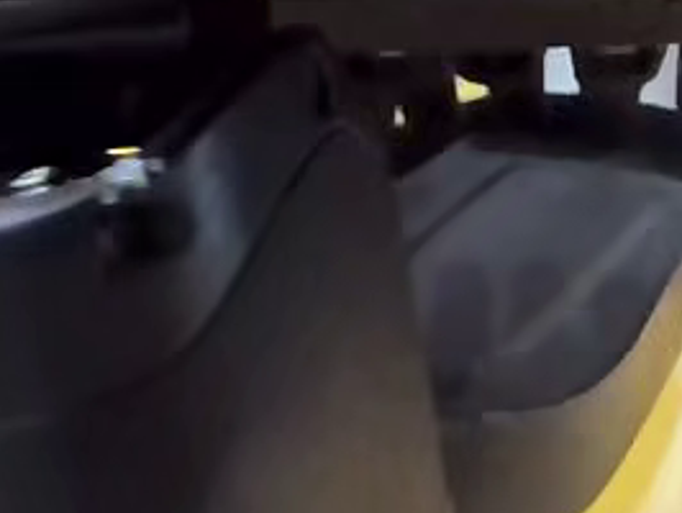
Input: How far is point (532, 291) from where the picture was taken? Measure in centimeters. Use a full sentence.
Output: Point (532, 291) lies at roughly 15.2 cm from the camera.
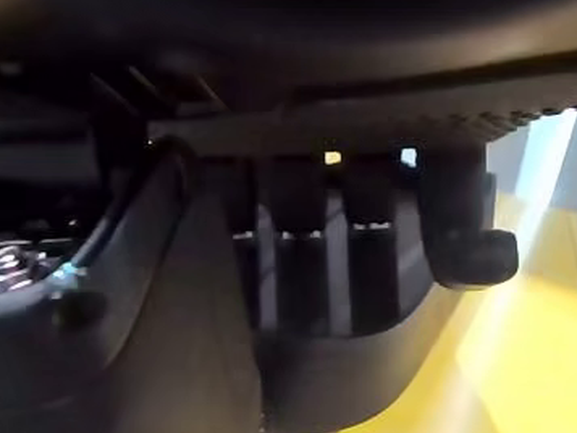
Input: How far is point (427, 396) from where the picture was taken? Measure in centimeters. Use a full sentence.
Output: Point (427, 396) lies at roughly 17.6 cm from the camera.
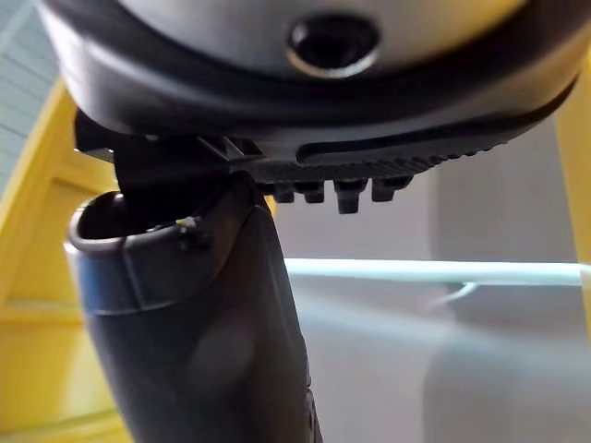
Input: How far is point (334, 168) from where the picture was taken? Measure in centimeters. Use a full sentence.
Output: Point (334, 168) lies at roughly 8.5 cm from the camera.
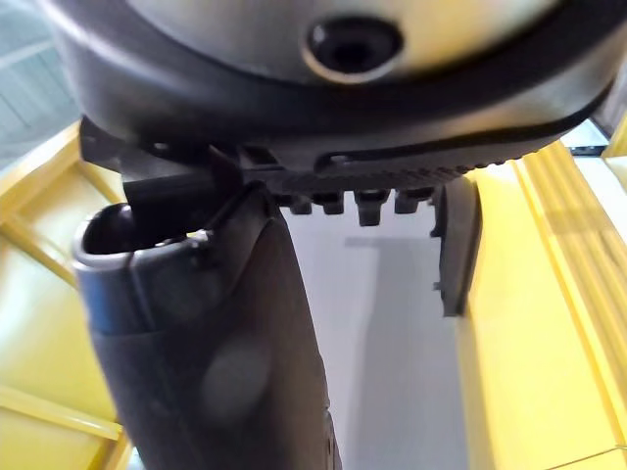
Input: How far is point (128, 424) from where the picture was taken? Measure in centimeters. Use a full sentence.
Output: Point (128, 424) lies at roughly 6.1 cm from the camera.
